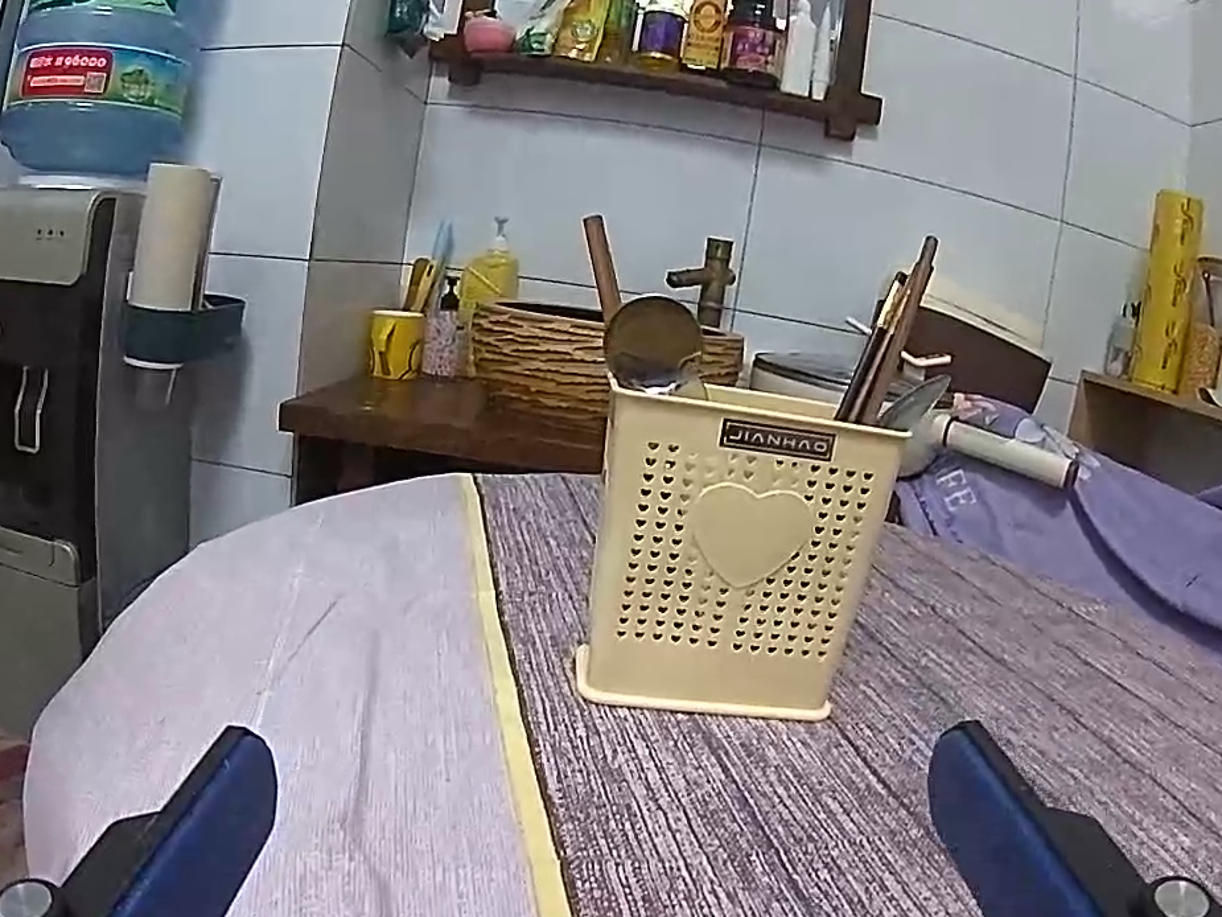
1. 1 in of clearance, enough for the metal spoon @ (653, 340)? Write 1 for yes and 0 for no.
0
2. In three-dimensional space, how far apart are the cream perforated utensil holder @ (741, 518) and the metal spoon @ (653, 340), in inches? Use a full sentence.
The real-world distance between the cream perforated utensil holder @ (741, 518) and the metal spoon @ (653, 340) is approximately 3.6 in.
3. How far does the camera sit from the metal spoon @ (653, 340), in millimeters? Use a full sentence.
The camera is separated from the metal spoon @ (653, 340) by 375 mm.
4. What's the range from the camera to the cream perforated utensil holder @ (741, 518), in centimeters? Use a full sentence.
Seen from the camera, the cream perforated utensil holder @ (741, 518) lies at a depth of 37.4 cm.
